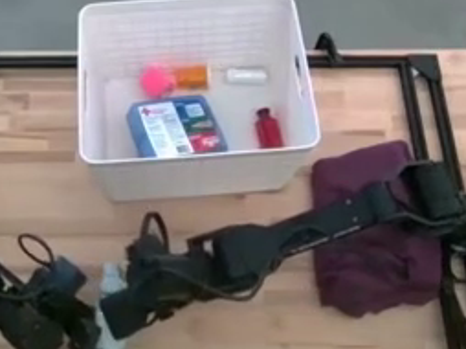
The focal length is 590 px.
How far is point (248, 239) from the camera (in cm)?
72.2
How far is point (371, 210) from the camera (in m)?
0.675
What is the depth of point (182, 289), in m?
0.727
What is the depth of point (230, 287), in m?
0.718
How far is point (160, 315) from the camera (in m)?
0.817
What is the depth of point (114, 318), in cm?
77.5
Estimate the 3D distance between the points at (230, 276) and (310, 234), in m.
0.111
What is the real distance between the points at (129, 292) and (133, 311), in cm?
2.5
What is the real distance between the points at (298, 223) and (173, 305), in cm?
22.0
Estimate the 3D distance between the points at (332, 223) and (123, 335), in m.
0.311
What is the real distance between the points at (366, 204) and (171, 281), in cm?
24.8
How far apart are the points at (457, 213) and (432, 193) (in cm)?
3.8
